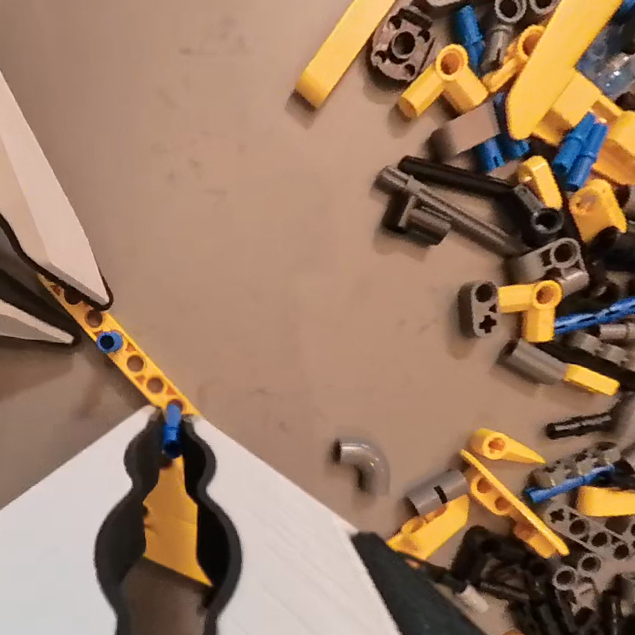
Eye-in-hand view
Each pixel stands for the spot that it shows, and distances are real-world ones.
> how far apart the spot at 560,41 and the spot at 292,541
14.5 cm
> Under 4 cm from the camera, the spot at 108,615? (yes/no)
no
> In this image, which is closer: the spot at 292,541 or the spot at 138,299?
the spot at 292,541
> Find the depth of the spot at 584,186.
18.8 cm
> How far is the spot at 589,350 from where the picture was taken?
18.7 cm
> Let me know the depth of the spot at 589,365.
19.1 cm
